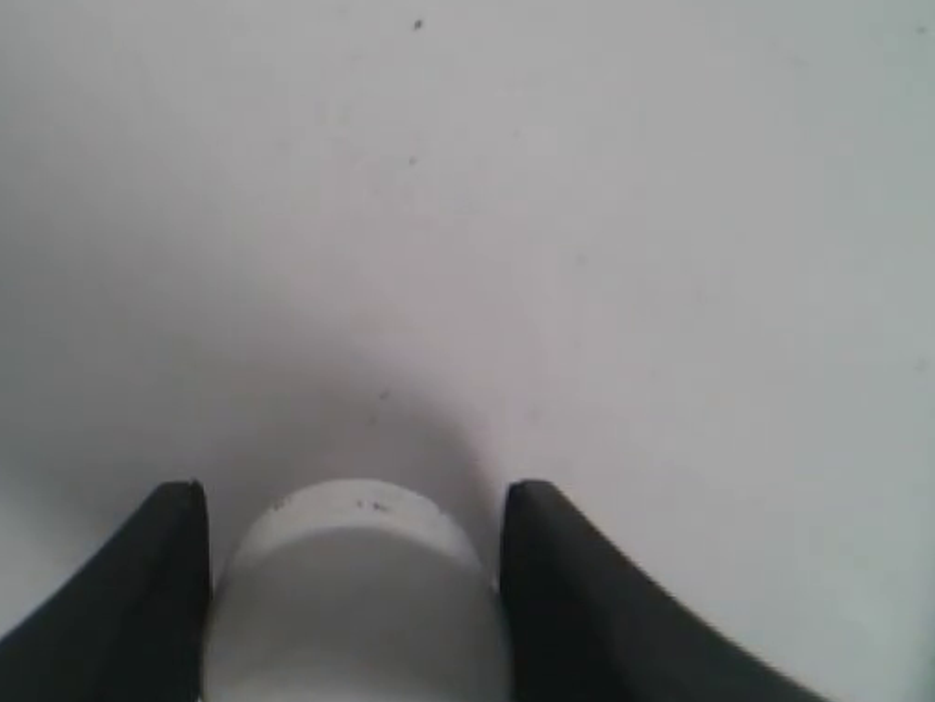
<question>Can you tell me the distance from the gripper's fingers to the cap @ <360, 639>, in m? Digits only.</question>
<answer>0.018</answer>
